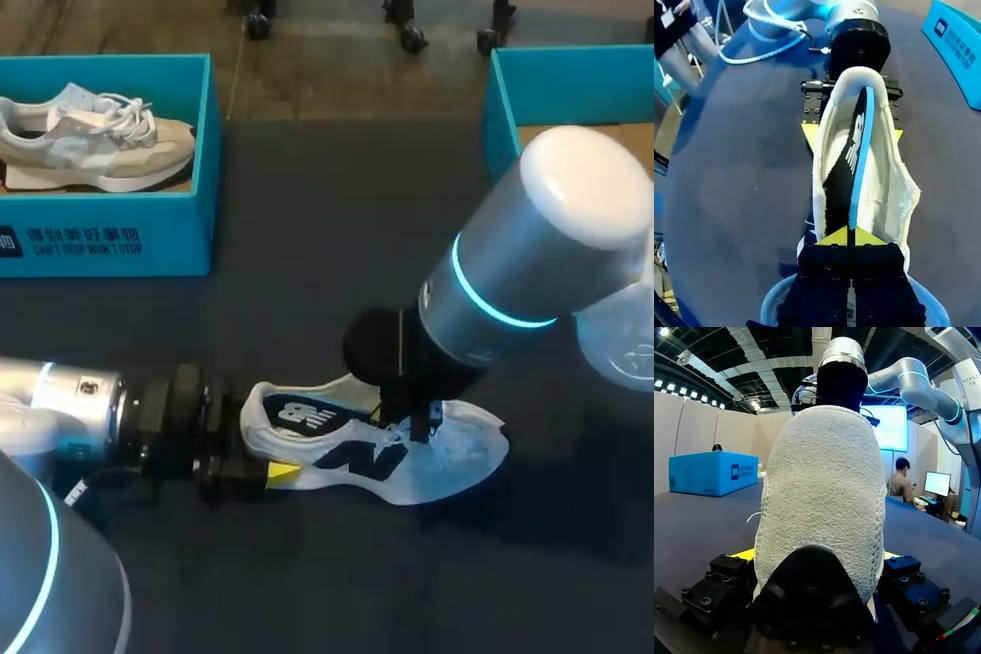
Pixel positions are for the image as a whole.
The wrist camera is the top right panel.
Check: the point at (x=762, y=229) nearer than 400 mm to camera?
yep
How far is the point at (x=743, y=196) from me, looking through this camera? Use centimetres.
21.9 cm
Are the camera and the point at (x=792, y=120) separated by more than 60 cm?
nope
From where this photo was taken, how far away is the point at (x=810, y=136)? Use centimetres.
18.6 cm
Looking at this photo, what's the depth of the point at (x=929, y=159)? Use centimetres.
21.2 cm
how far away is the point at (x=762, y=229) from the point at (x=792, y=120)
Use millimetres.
162 mm
